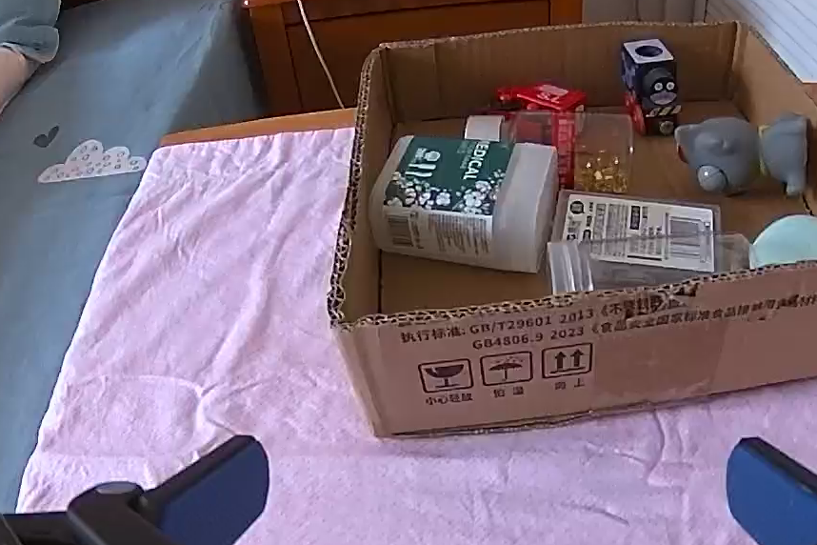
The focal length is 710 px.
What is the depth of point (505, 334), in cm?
26.1
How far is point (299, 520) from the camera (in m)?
0.277
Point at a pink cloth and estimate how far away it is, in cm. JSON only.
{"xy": [592, 527], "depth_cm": 27.1}
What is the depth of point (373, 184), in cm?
35.5
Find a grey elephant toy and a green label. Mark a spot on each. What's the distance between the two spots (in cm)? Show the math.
Grey elephant toy: pixel (725, 152), depth ≈ 35.3 cm
Green label: pixel (439, 174), depth ≈ 33.8 cm
Gap in the image plane ≈ 14.7 cm
Depth gap = 35.3 − 33.8 = 1.5 cm
Distance = √(gap in the image plane² + depth gap²) = √(14.7² + 1.5²) = 14.8 cm
